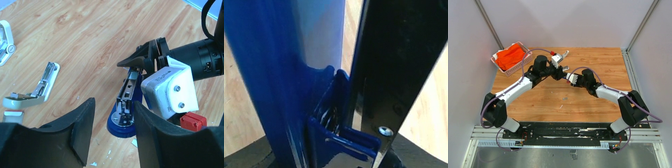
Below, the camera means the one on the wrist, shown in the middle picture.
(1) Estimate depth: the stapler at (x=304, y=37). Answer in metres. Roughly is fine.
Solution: about 0.06 metres
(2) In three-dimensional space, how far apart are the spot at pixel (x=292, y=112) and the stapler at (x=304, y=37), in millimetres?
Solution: about 19 millimetres
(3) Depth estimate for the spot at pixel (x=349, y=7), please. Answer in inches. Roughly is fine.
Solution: about 10 inches
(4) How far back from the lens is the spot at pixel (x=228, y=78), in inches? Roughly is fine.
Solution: about 8 inches
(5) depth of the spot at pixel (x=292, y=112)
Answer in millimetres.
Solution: about 67 millimetres
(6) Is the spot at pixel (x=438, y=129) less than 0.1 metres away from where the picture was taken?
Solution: no
